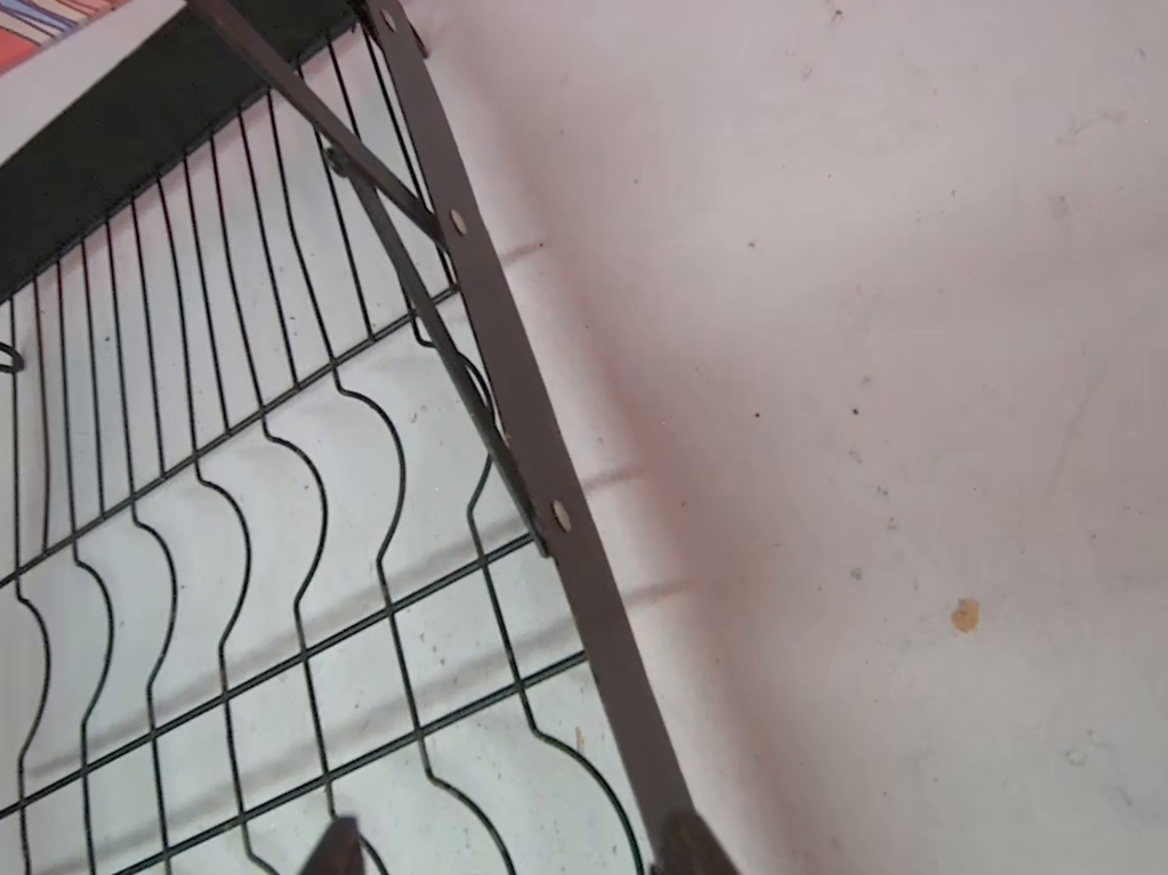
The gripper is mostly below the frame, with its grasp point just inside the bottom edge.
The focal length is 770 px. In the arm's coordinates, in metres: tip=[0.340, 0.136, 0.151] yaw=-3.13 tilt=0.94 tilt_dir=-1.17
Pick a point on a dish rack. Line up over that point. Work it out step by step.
Dish rack: at (227, 589)
Going straight down, the gripper lands at: (719, 795)
Offset right in the picture ≈ -0.168 m
Offset up in the picture ≈ 0.063 m
Picture right, in the arm's axes = (cos(yaw), sin(yaw)) = (cos(-3.13), sin(-3.13)) = (-1.000, -0.012)
Picture up, in the arm's axes = (-sin(yaw), cos(yaw)) = (0.012, -1.000)
Move = offset right · picture right + offset up · picture up = -0.168 · (-1.000, -0.012) + 0.063 · (0.012, -1.000) = (0.169, -0.061) m
Target = tip + move = (0.340, 0.136) + (0.169, -0.061) = (0.509, 0.075) m
Distance to move = √(0.169² + (-0.061)²) = 0.180 m
Lined up before moving (within 0.02 m)? 0.180 ≥ 0.02, so no
